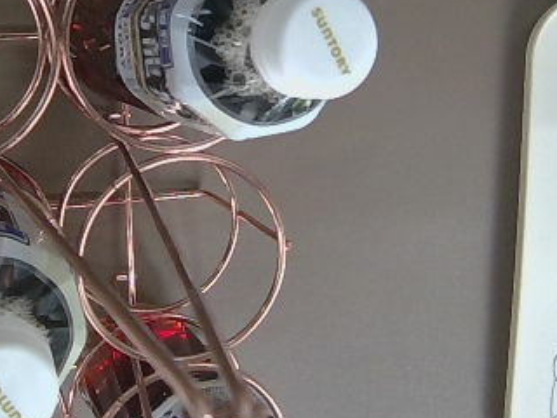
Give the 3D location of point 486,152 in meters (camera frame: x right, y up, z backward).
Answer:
(0.118, 0.033, -0.484)

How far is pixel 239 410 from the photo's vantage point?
0.479 ft

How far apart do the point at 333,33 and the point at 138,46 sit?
3.55 inches

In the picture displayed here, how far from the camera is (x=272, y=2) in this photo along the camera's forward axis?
221mm

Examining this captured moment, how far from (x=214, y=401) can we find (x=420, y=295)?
1.165 feet

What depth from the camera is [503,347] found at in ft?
1.705

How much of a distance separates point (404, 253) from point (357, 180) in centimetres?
5.4

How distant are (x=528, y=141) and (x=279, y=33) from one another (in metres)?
0.300

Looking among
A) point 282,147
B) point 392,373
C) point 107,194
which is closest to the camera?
point 107,194

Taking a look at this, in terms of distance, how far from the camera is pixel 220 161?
43.6 cm

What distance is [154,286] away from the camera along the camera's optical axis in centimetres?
44.4

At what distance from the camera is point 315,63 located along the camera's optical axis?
0.216 metres

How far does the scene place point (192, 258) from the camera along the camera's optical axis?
1.467ft

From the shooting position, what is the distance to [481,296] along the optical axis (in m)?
0.507

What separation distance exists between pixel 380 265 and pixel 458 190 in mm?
63

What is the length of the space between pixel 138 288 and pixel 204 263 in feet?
0.127

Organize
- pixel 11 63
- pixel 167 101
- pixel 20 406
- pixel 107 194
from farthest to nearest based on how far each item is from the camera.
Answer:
1. pixel 107 194
2. pixel 11 63
3. pixel 167 101
4. pixel 20 406

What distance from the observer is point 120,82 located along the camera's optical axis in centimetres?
31.9

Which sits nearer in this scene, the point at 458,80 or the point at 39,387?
the point at 39,387

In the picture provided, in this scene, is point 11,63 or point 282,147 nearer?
point 11,63

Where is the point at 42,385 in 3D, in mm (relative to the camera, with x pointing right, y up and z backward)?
(-61, -46, -207)

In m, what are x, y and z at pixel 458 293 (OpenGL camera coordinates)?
(0.105, -0.049, -0.502)

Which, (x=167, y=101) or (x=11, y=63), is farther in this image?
(x=11, y=63)
